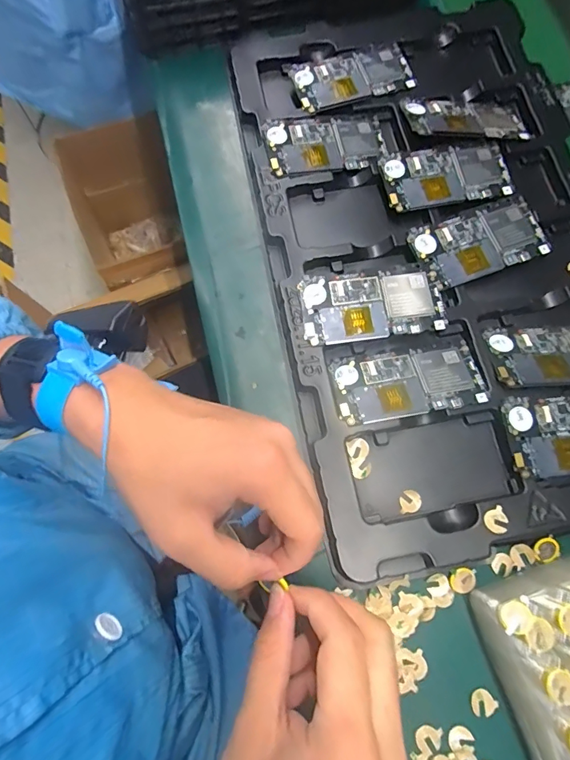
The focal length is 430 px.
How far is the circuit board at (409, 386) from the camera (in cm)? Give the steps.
Endpoints: (334, 397), (478, 368)
Physical size ≈ 12.6 cm
Size in pixels = √((478 - 334)² + (397 - 368)²) = 147 px
Depth = focal length × physical size / size in pixels = 430 × 12.6 / 147 = 36.9 cm
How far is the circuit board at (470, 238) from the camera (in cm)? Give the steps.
Endpoints: (418, 261), (536, 219)
Physical size ≈ 11.8 cm
Size in pixels = √((536 - 418)² + (261 - 219)²) = 125 px
Depth = focal length × physical size / size in pixels = 430 × 11.8 / 125 = 40.6 cm
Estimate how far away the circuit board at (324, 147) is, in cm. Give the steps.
Endpoints: (266, 150), (383, 139)
Physical size ≈ 11.8 cm
Size in pixels = √((383 - 266)² + (150 - 139)²) = 118 px
Depth = focal length × physical size / size in pixels = 430 × 11.8 / 118 = 43.0 cm
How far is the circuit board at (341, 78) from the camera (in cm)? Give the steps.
Endpoints: (294, 91), (410, 66)
Physical size ≈ 12.6 cm
Size in pixels = √((410 - 294)² + (91 - 66)²) = 119 px
Depth = focal length × physical size / size in pixels = 430 × 12.6 / 119 = 45.5 cm
